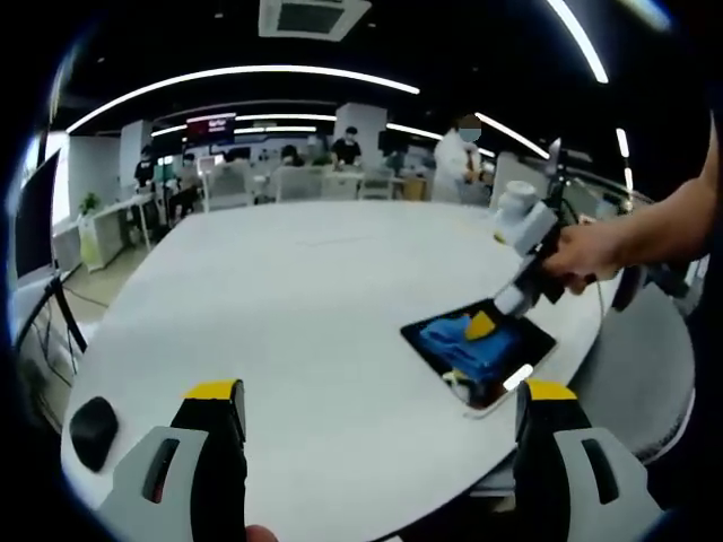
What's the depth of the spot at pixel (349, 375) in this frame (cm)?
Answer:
around 25.8 centimetres
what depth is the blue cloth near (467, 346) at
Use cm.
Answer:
around 28.6 centimetres
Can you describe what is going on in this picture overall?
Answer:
A wide-angle view shows a white table in a room with people and furniture in the background. On the right, a person's hand holds a gripper device with a yellow tip over a blue cloth, which rests on a dark, flat rectangular object. Two more yellow-tipped gripper fingers appear at the bottom of the view, with a black computer mouse at the left.
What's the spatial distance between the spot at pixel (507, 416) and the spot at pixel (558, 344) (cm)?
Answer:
around 20.0 centimetres
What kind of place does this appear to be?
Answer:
An open-plan office
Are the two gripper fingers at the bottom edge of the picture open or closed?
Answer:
Open
